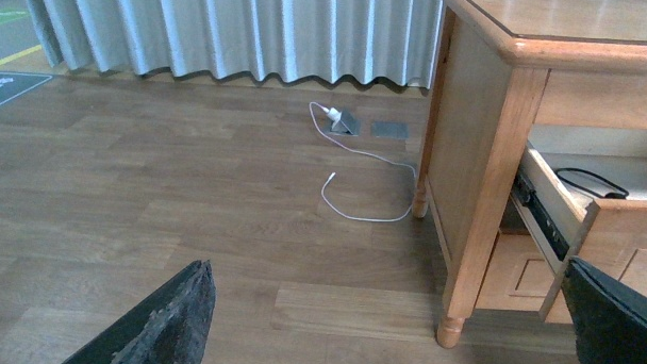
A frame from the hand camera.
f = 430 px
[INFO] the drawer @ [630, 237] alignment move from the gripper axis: Right 9.2 inches, then down 5.5 inches.
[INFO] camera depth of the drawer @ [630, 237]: 13.8 inches.
